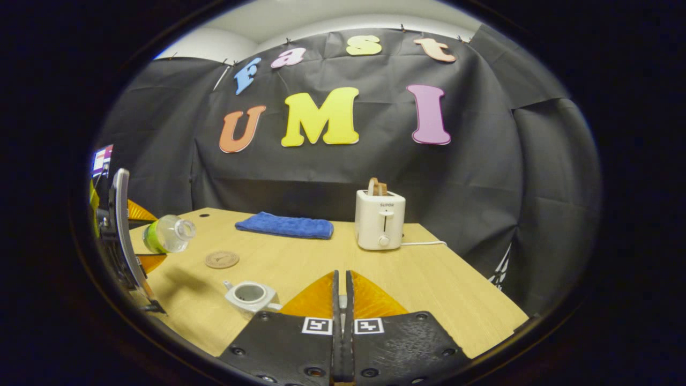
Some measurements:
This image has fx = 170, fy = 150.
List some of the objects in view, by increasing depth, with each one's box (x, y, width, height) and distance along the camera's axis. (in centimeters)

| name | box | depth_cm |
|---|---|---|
| round wooden coaster | [205, 251, 35, 18] | 31.0 |
| white toaster | [355, 190, 51, 60] | 43.2 |
| purple letter | [407, 85, 44, 60] | 53.3 |
| blue towel | [235, 212, 98, 27] | 58.7 |
| yellow letter | [281, 87, 78, 60] | 63.5 |
| orange letter | [219, 106, 47, 47] | 74.6 |

